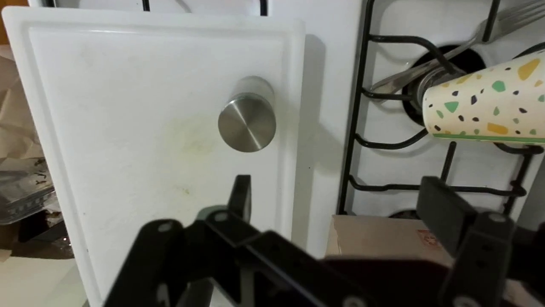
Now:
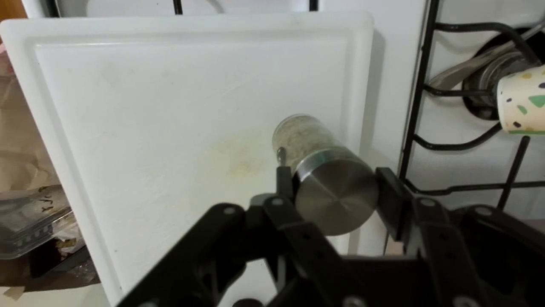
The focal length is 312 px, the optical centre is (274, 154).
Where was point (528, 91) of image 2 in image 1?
[444, 98]
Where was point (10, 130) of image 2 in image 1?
[15, 107]
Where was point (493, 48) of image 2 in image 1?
[427, 62]
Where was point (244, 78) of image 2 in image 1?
[197, 67]
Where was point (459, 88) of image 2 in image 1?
[399, 94]
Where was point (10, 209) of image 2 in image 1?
[8, 181]
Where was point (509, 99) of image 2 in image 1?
[431, 105]
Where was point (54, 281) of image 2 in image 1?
[39, 250]
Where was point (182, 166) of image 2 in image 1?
[144, 140]
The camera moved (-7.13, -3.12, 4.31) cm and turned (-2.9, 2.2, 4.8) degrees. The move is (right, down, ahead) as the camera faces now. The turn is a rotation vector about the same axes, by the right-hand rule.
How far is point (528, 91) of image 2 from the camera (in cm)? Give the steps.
In image 1: (444, 98)
Lens distortion: small
Without the rotation = (444, 98) rotated by (2.9, -2.2, -4.8) degrees = (425, 69)
Shift in x = 425 - 528 = -103 px
Pixels from centre = 425 - 274 = 151 px
Depth = (focal length * move right - pixels from centre * move ahead) / shift = (312 * (-7.13) - 151 * 4.31) / (-103) = (-2224.56 - 650.81) / (-103) = -2875.37 / (-103) = 27.9 cm
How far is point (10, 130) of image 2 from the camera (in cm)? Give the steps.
In image 1: (15, 107)
Lens distortion: small
Without the rotation = (15, 107) rotated by (2.9, -2.2, -4.8) degrees = (-12, 112)
Shift in x = -12 - 10 = -22 px
Pixels from centre = -12 - 274 = -286 px
Depth = (focal length * move right - pixels from centre * move ahead) / shift = (312 * (-7.13) - (-286) * 4.31) / (-22) = (-2224.56 - (-1232.66)) / (-22) = -991.9 / (-22) = 45.1 cm
